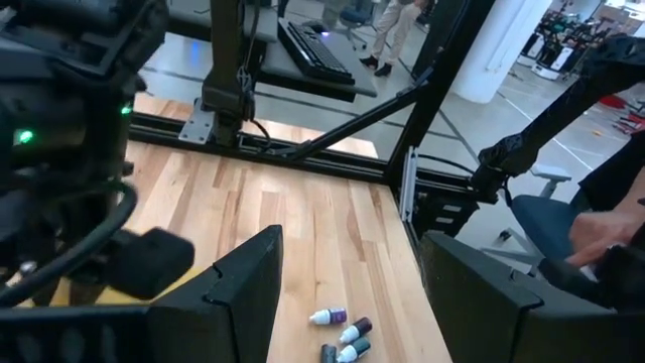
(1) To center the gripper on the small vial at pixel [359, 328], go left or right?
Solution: Right.
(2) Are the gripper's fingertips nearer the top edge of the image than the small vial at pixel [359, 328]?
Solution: Yes.
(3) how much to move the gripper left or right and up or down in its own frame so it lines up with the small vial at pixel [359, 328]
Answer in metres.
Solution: 0.032 metres to the right; 0.261 metres down.
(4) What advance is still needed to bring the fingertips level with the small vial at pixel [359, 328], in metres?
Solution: 0.234 metres.
